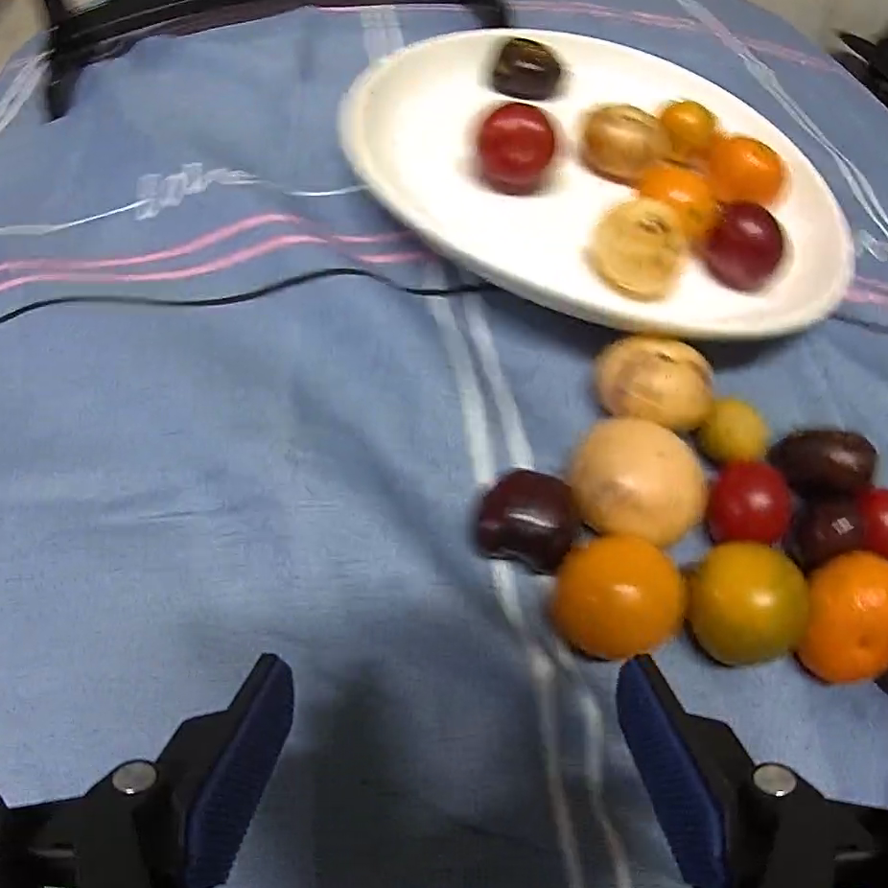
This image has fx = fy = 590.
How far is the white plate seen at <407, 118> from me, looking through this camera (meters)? I'd estimate 0.247 m.
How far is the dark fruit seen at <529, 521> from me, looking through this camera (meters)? I'd estimate 0.169 m.
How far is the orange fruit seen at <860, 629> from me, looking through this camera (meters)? I'd estimate 0.150 m.
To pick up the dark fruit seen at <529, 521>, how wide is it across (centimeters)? Just about 3.0 cm.
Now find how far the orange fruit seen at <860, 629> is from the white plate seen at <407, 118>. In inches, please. It's about 11.6 in.
